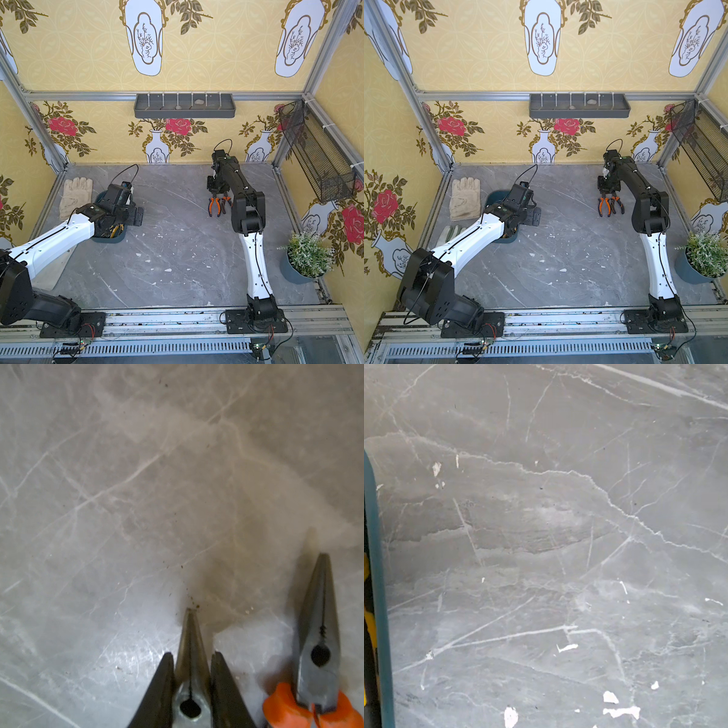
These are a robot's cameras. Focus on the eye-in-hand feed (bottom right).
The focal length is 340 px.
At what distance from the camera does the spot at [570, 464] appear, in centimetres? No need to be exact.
Roughly 27 cm
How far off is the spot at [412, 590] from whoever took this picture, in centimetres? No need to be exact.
Roughly 22 cm
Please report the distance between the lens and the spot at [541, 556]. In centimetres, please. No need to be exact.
Roughly 25 cm
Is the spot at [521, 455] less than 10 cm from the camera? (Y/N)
N
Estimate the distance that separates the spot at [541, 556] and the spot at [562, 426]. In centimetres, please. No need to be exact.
Roughly 10 cm
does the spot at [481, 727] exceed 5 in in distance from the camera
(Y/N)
Y
